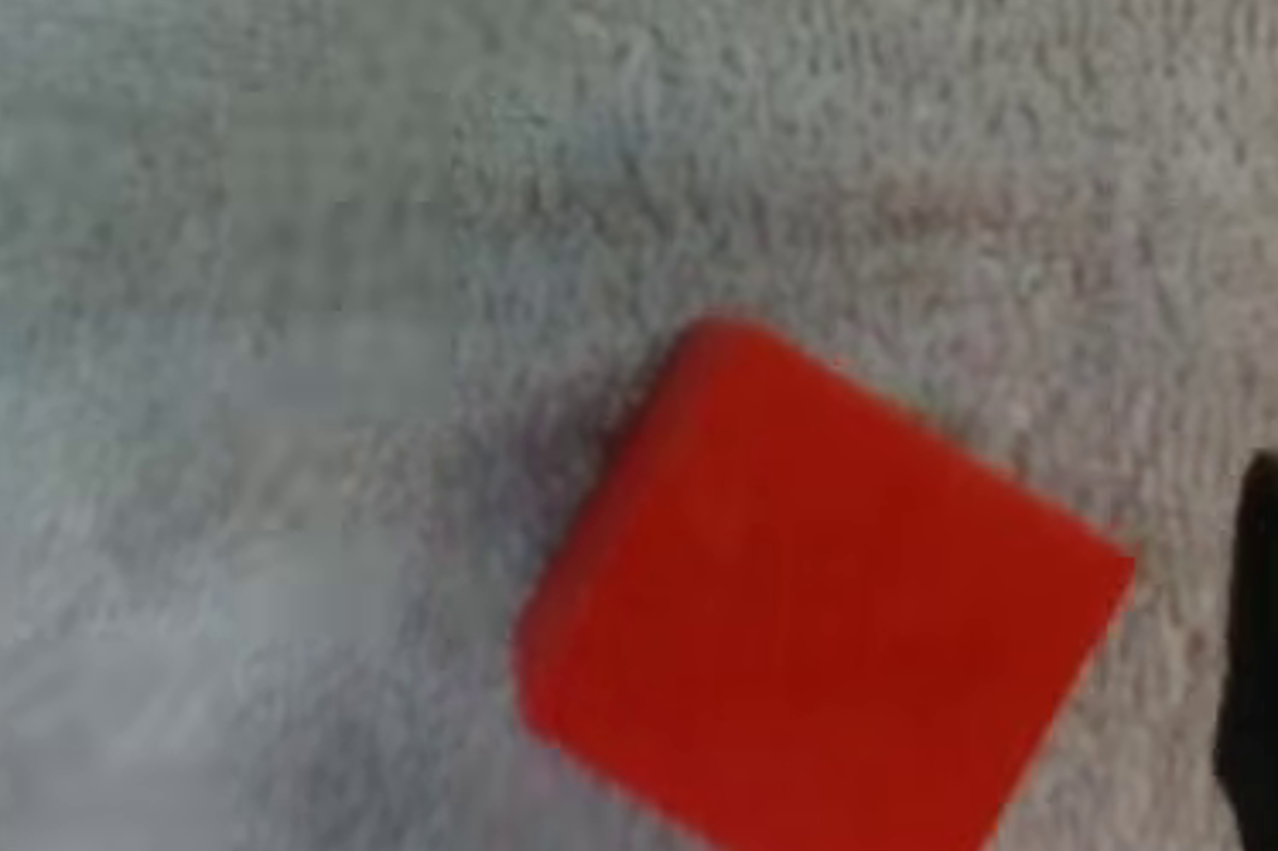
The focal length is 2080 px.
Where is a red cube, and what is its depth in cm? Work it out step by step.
Location: (804, 627)
Endpoints: (694, 829), (925, 433)
Apparent size = √((925 - 694)² + (829 - 433)²) = 458 px
Actual size ≈ 3.8 cm
Depth = focal length × actual size / apparent size = 2080 × 3.8 / 458 = 17.3 cm
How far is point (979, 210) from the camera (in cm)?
21.7
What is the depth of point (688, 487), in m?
0.177
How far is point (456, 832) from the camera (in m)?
0.211
